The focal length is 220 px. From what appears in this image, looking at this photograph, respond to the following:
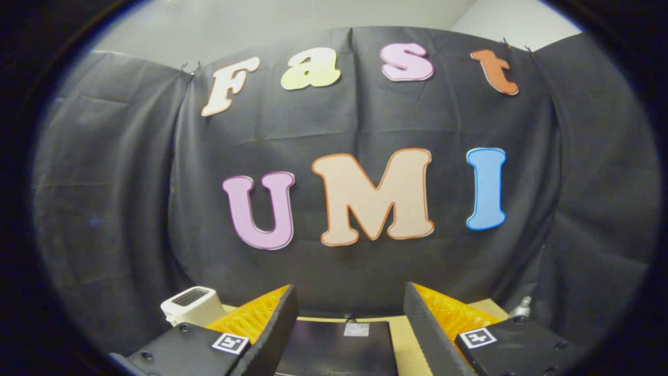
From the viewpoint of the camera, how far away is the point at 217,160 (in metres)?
0.771

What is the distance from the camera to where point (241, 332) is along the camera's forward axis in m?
0.073

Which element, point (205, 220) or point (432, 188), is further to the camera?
point (205, 220)

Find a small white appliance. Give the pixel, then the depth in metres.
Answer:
[191,303], 0.475 metres

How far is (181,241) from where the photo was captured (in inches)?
31.22

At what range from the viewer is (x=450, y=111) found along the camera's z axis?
0.611m

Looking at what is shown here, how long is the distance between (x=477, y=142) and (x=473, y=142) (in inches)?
0.64

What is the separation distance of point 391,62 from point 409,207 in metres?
0.615

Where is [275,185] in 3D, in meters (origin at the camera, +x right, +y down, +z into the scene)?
(-0.194, -0.012, 0.702)

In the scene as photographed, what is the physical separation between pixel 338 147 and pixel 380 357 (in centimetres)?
64.2

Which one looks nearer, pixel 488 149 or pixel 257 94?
pixel 488 149

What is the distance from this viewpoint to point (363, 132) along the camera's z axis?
66.2cm

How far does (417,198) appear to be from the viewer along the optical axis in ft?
2.030

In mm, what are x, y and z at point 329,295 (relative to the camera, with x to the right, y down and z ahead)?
(-22, 431, 673)

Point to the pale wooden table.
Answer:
(416, 370)

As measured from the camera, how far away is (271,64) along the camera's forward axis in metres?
0.758

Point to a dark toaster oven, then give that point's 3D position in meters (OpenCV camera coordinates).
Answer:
(337, 357), at (-0.003, 0.343, 0.268)

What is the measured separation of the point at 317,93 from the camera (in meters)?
0.704

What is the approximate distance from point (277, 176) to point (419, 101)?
558 millimetres
